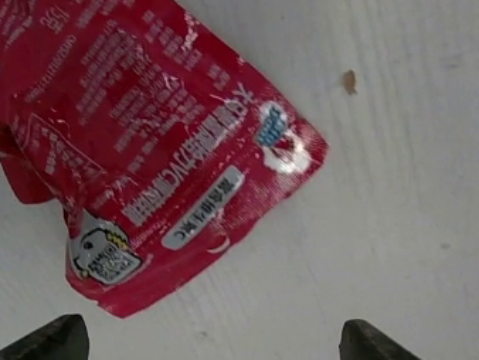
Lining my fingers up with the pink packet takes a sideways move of 0.9 inches left.
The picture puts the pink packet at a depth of 5.9 inches.
